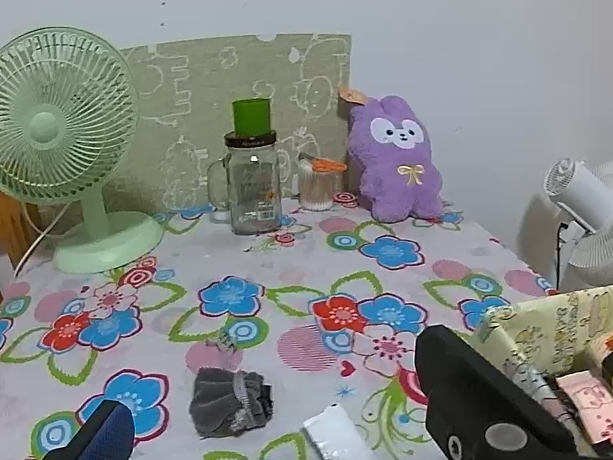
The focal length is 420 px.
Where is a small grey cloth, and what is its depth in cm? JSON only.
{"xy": [230, 404], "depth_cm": 28.5}
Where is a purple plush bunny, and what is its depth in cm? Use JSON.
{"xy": [388, 141], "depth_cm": 60.3}
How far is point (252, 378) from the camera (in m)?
0.30
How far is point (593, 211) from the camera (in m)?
0.67
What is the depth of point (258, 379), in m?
0.30
